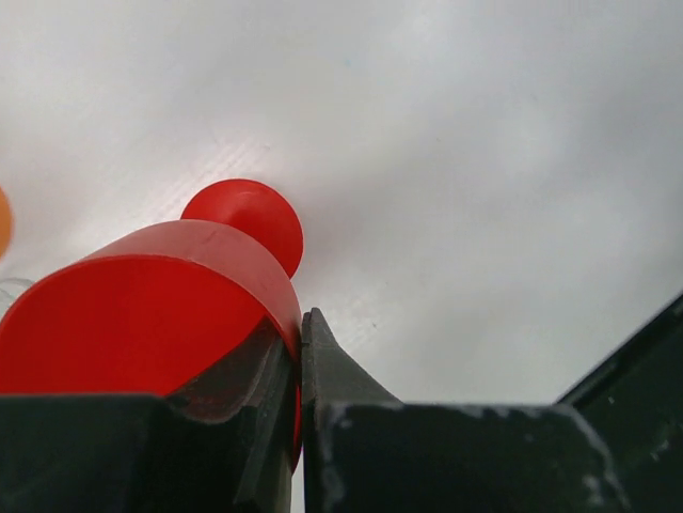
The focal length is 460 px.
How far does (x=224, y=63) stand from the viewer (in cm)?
29.1

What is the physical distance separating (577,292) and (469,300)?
0.270 feet

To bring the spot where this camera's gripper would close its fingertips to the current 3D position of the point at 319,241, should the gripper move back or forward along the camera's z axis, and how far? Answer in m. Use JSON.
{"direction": "forward", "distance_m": 0.162}

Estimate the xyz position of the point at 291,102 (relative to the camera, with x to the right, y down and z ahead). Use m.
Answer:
(-0.033, -0.100, 0.300)

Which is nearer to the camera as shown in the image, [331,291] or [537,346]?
[331,291]

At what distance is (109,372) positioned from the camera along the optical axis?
125mm

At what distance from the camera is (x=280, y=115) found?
0.299 m

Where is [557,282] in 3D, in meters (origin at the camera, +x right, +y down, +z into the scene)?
(0.155, 0.019, 0.340)

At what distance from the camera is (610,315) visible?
349 mm

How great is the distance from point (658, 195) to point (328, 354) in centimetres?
34.3

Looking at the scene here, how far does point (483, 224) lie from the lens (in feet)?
1.073

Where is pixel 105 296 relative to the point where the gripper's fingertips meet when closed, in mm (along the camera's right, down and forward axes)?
(-50, -8, -29)

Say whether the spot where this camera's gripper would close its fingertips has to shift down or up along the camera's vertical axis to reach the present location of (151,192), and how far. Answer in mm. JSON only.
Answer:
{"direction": "up", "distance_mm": 59}

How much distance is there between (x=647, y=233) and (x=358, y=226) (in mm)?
213

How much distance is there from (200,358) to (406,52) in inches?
10.01

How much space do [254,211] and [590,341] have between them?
26.3cm

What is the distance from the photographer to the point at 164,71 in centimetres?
28.6

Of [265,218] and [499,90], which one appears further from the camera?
[499,90]

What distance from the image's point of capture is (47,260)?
286 mm

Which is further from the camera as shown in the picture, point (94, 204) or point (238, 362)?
point (94, 204)

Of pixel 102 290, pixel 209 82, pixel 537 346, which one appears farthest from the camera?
pixel 537 346

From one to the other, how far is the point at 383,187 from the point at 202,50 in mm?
145

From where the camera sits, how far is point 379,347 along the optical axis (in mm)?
325

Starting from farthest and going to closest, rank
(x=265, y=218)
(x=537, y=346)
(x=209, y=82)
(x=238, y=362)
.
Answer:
(x=537, y=346), (x=209, y=82), (x=265, y=218), (x=238, y=362)

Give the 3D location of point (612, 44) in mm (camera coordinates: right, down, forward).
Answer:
(186, -146, 328)

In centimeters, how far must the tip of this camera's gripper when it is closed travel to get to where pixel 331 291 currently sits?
16.7

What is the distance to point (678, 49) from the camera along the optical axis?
1.101 feet
